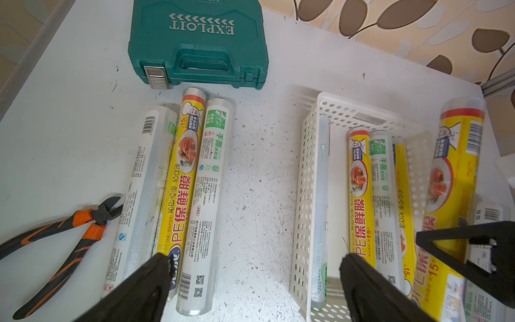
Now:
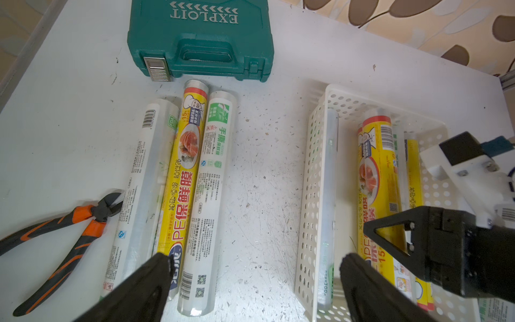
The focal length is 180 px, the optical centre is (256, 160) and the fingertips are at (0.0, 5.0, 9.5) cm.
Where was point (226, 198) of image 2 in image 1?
[223, 201]
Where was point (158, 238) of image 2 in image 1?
[157, 240]
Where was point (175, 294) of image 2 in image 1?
[174, 294]
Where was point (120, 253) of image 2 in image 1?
[120, 255]
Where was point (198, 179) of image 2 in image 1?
[197, 182]
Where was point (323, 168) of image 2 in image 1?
[315, 172]
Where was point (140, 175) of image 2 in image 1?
[140, 179]
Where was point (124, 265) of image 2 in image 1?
[125, 267]
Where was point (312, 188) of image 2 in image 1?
[306, 191]
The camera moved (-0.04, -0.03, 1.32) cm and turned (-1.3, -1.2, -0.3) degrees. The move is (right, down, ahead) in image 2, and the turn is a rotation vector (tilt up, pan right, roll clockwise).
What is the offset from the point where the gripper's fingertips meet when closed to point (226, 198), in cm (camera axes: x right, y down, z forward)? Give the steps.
Match in image 1: (223, 201)
Lens distortion: small
Without the rotation = (223, 201) rotated by (1.3, 1.2, 0.3) degrees = (227, 196)
Disparity in y = 196 − 198 = -2 px, too small to triangulate
Estimated depth ≈ 30.6 cm
Right of the camera ≈ -5.2 cm
Down from the camera ≈ 6.1 cm
From the fingertips = (right, down, depth) − fingertips = (-5.2, 6.1, 30.6) − (0.0, 5.0, 9.5) = (-5.2, 1.1, 21.1) cm
If I closed now, would that point be between the fingertips? no
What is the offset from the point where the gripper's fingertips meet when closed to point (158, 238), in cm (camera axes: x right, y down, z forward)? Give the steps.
Match in image 1: (157, 240)
Lens distortion: small
Without the rotation = (157, 240) rotated by (1.3, 1.2, 0.3) degrees = (162, 234)
Disparity in x = 162 − 158 = 4 px, too small to triangulate
Estimated depth ≈ 24.2 cm
Right of the camera ≈ -13.2 cm
Down from the camera ≈ 9.9 cm
From the fingertips = (right, down, depth) − fingertips = (-13.2, 9.9, 24.2) − (0.0, 5.0, 9.5) = (-13.2, 4.9, 14.7) cm
If I closed now, would that point be between the fingertips? no
